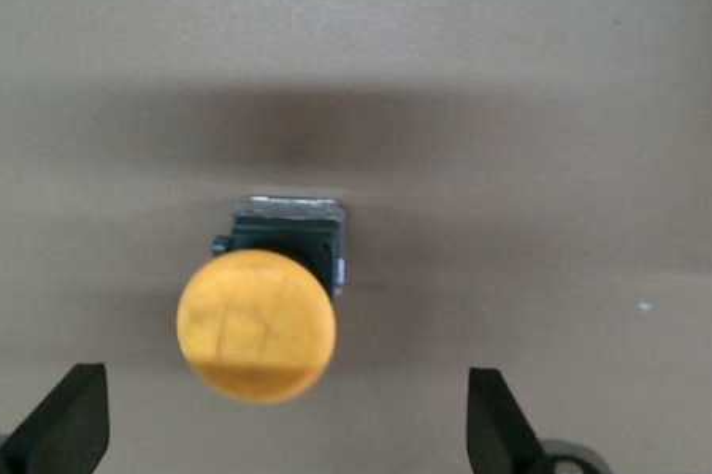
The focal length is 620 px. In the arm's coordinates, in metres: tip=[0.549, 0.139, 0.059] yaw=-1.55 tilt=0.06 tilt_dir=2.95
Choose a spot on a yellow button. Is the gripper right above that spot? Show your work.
Yellow button: pixel (257, 325)
Where the gripper would land: (293, 384)
Error right in the image ~ -0.007 m
Error up in the image ~ 0.023 m
Image right, in the arm's axes = (cos(yaw), sin(yaw)) = (cos(-1.55), sin(-1.55)) = (0.021, -1.000)
Image up, in the arm's axes = (-sin(yaw), cos(yaw)) = (1.000, 0.021)
Move = error right * image right + error up * image up = -0.007 * (0.021, -1.000) + 0.023 * (1.000, 0.021) = (0.023, 0.007) m
New position = tip + move = (0.549, 0.139) + (0.023, 0.007) = (0.572, 0.146) m
Distance to move = sqrt(0.023**2 + 0.007**2) = 0.024 m
Lined up (within 0.02 m)? 0.024 >= 0.02, so no
